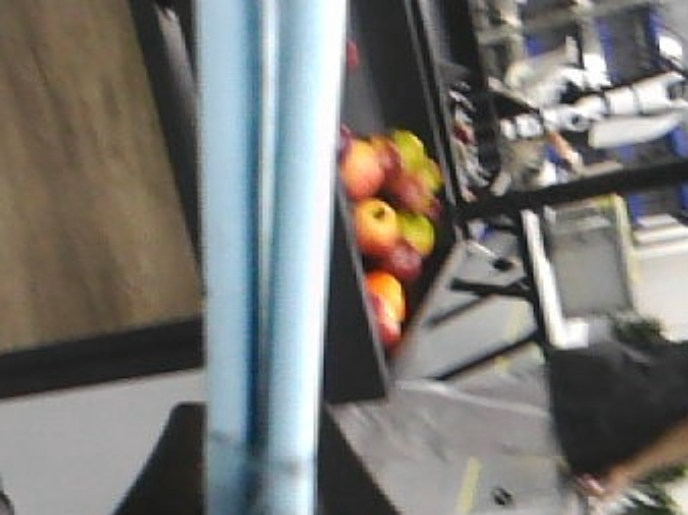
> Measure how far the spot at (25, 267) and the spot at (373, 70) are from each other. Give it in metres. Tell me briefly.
0.76 m or so.
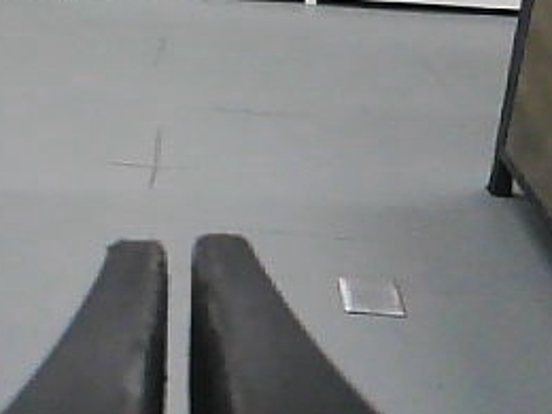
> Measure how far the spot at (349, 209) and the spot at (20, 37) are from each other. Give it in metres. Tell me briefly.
1.45 m or so.
